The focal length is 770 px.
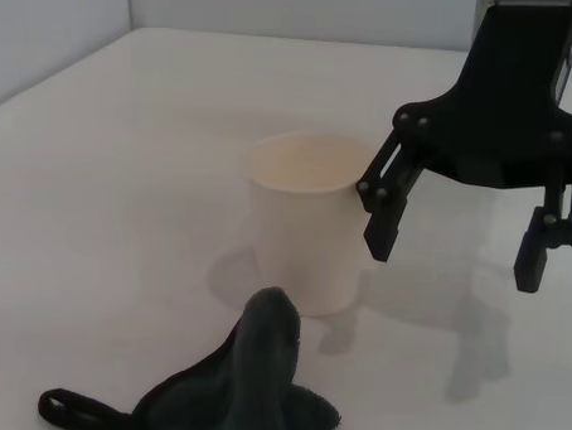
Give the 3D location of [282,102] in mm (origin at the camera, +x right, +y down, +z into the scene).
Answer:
(-3, -101, 690)

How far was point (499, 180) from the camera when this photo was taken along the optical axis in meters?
0.350

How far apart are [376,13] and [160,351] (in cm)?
54.5

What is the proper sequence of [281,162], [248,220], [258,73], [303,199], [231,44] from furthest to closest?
[231,44]
[258,73]
[248,220]
[281,162]
[303,199]

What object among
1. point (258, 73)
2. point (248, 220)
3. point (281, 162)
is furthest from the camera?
point (258, 73)

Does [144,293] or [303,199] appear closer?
[303,199]

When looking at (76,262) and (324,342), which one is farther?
(76,262)

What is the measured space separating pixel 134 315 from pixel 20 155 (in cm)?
23.5

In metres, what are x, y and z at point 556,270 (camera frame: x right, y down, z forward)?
(0.156, 0.032, 0.459)

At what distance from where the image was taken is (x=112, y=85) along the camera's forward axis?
724 mm

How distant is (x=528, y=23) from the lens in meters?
0.366

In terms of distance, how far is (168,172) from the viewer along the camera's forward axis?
56.2cm

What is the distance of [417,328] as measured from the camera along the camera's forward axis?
0.408 metres

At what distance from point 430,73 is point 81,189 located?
1.265 ft

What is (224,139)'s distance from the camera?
24.30 inches

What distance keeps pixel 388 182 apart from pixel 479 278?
0.130 m

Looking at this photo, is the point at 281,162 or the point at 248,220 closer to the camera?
the point at 281,162

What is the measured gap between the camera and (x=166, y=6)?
876 millimetres

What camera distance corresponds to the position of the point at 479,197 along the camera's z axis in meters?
0.537

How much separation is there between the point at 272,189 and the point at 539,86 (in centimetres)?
12.8

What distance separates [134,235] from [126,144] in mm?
144

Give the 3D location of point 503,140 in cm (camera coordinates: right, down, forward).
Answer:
(9.3, -3.2, 33.7)

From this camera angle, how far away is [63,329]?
0.399 metres
